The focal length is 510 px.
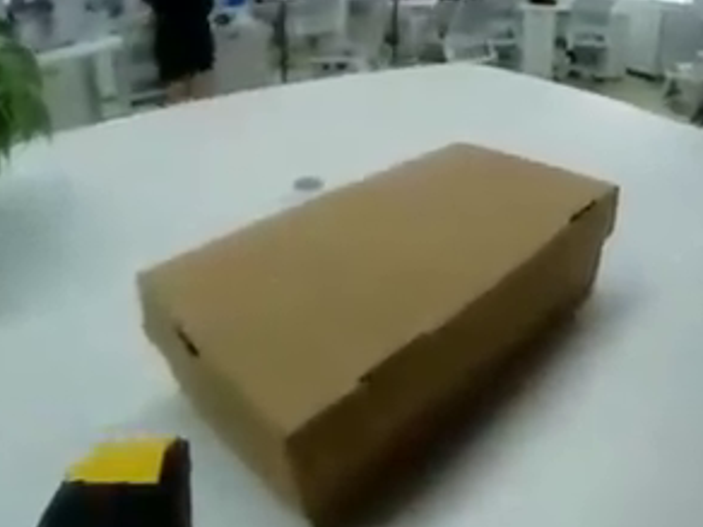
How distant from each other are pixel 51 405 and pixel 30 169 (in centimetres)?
61.4

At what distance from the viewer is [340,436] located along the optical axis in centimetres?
20.6

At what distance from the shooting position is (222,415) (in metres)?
0.25

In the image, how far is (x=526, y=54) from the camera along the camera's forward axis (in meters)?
3.88

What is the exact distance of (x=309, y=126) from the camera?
2.644 feet

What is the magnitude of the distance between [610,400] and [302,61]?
4033 millimetres

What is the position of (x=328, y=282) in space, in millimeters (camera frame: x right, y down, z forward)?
(-12, 10, 262)

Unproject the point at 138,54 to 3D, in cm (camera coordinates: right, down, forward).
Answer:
(-139.4, -124.2, 280.6)

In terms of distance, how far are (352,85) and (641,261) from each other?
0.80 meters

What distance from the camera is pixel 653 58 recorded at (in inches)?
160.39

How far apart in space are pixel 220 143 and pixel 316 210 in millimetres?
496

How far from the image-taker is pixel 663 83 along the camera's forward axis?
4.08 meters

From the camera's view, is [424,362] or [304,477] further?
[424,362]

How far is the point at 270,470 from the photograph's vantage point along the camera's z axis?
0.23 metres

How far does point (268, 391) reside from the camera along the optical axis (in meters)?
0.20

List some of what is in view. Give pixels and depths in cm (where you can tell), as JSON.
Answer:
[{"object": "person", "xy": [176, 3]}, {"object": "white table", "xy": [631, 489], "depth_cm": 22.5}, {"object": "brown cardboard shoe box", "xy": [369, 306], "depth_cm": 24.3}]

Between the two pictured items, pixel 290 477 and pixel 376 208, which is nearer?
pixel 290 477

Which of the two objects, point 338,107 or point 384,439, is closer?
point 384,439
